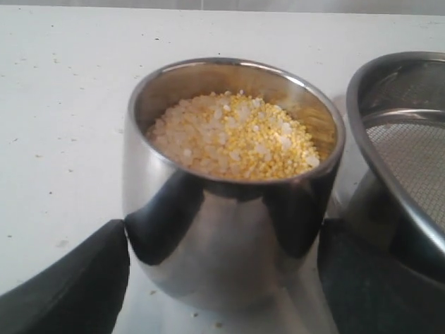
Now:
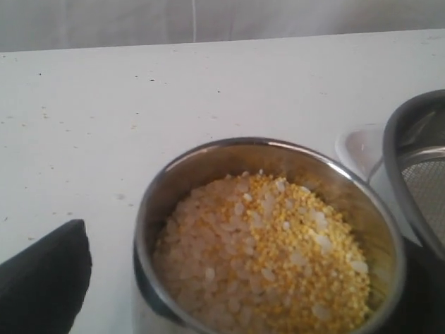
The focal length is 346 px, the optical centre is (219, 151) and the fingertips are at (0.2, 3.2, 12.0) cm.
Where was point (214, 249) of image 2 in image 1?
[193, 139]
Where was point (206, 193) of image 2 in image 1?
[192, 104]
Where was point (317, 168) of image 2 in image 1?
[285, 87]
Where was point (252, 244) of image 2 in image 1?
[225, 138]
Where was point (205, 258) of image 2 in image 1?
[185, 144]
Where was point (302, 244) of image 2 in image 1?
[267, 141]
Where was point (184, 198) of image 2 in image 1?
[173, 105]
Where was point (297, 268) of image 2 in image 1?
[259, 155]
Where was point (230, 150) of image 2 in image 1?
[216, 70]
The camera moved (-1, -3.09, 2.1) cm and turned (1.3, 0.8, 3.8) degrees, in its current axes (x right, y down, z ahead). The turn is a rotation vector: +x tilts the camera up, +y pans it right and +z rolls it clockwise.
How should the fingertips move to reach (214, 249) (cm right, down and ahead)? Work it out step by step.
In image 1: (193, 139)
Lens distortion: small
Without the rotation = (193, 139) rotated by (-1.3, -0.8, -3.8) degrees = (188, 149)
Shift in y = 149 - 249 = -100 px
Pixels from centre = 149 - 151 = -2 px
Depth = (focal length * move down - pixels from centre * move ahead) / shift = (346 * (-3.09) - (-2) * 2.1) / (-100) = (-1069.14 - (-4.2)) / (-100) = -1064.94 / (-100) = 10.6 cm
Right of the camera = (x - centre x) * depth / focal length = (214 - 219) * 10.6 / 346 = -0.2 cm
Down from the camera = (y - centre y) * depth / focal length = (249 - 151) * 10.6 / 346 = 3.0 cm
From the fingertips = (right, down, depth) - fingertips = (-0.2, 3.0, 10.6) - (0.2, 3.2, 12.0) = (-0.4, -0.2, -1.4) cm
Between the fingers? yes
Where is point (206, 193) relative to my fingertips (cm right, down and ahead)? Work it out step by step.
In image 1: (192, 104)
Lens distortion: small
Without the rotation = (192, 104) rotated by (-1.3, -0.8, -3.8) degrees = (184, 114)
Shift in y = 114 - 193 = -79 px
Pixels from centre = 114 - 151 = -37 px
Depth = (focal length * move down - pixels from centre * move ahead) / shift = (346 * (-3.09) - (-37) * 2.1) / (-79) = (-1069.14 - (-77.7)) / (-79) = -991.44 / (-79) = 12.5 cm
Right of the camera = (x - centre x) * depth / focal length = (206 - 219) * 12.5 / 346 = -0.5 cm
Down from the camera = (y - centre y) * depth / focal length = (193 - 151) * 12.5 / 346 = 1.5 cm
From the fingertips = (right, down, depth) - fingertips = (-0.5, 1.5, 12.5) - (0.2, 3.2, 12.0) = (-0.7, -1.7, 0.5) cm
Between the fingers? maybe
